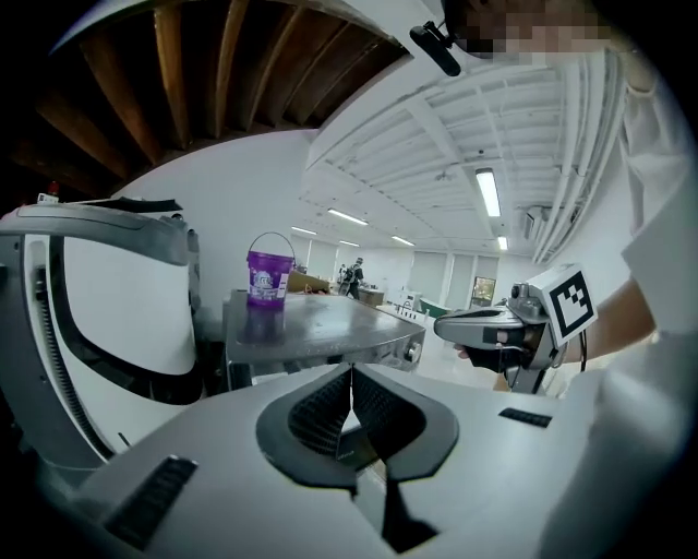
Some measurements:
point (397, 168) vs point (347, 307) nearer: Point (347, 307).
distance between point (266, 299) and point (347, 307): 34 centimeters.
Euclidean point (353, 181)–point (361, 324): 288 centimeters.
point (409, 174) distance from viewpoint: 221 centimeters.
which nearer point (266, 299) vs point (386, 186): Point (266, 299).
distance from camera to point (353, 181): 266 centimeters.
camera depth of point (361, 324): 50 centimeters.
